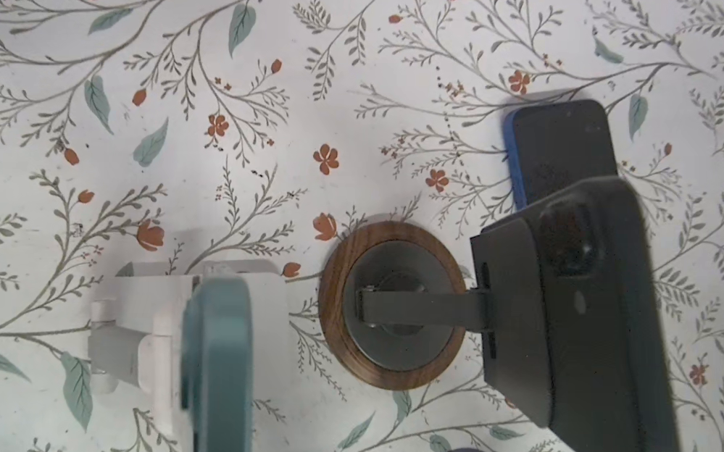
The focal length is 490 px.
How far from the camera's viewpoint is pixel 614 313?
0.133 meters

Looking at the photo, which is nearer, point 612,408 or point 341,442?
point 612,408

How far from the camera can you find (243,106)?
0.946ft

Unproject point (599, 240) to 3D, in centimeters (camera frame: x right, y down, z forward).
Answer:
(5.3, 0.3, 13.5)

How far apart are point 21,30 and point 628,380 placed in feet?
1.006

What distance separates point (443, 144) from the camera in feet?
1.117

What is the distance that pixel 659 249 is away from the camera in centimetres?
39.6

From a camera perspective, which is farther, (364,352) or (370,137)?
(370,137)

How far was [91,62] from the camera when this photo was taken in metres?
0.253

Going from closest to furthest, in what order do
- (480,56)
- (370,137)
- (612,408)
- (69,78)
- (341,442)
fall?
(612,408)
(69,78)
(341,442)
(370,137)
(480,56)

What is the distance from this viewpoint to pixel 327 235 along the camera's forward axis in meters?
0.302

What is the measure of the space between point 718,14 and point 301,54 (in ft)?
1.054

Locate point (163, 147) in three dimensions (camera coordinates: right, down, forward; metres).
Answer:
(-0.117, -0.043, 0.266)

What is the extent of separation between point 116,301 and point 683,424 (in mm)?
370

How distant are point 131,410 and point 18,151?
0.494ft

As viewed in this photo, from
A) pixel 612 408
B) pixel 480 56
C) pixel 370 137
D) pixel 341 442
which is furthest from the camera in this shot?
pixel 480 56

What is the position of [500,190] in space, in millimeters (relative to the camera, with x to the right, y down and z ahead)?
(83, -22, 353)

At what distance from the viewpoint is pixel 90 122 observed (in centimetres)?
25.0

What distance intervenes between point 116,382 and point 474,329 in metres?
0.181

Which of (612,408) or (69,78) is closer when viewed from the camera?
(612,408)

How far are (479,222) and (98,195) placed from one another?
0.239 m

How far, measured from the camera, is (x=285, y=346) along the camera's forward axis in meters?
0.281

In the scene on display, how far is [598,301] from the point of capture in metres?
0.138
